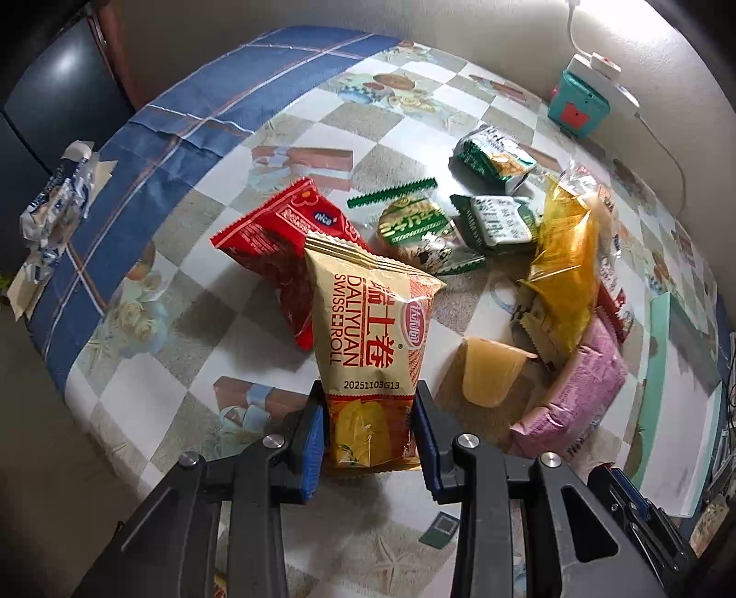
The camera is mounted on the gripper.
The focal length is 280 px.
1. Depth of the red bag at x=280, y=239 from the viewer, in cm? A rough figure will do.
14 centimeters.
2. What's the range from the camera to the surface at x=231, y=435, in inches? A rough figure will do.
6 inches.
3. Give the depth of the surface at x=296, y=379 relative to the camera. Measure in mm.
163 millimeters.
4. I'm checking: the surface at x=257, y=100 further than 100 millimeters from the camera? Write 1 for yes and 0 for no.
1
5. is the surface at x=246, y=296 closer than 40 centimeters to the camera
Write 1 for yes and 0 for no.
1
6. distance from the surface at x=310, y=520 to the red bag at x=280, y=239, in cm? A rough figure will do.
17 centimeters.
